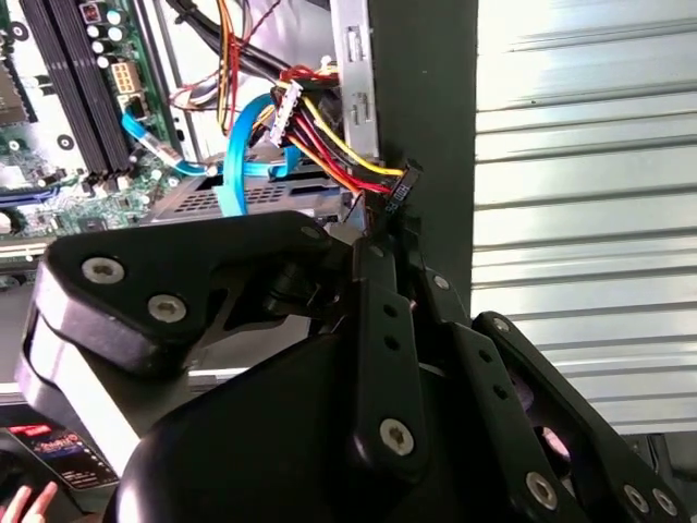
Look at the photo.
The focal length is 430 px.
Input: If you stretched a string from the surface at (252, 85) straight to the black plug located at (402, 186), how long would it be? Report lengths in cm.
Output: 20.3 centimeters.
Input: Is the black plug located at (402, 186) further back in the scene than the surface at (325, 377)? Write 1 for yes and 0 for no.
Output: 1
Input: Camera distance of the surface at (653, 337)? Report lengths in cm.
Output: 42.7 centimeters.
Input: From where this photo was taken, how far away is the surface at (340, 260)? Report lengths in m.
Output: 0.121 meters.
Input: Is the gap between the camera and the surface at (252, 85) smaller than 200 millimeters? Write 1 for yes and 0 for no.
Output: 0
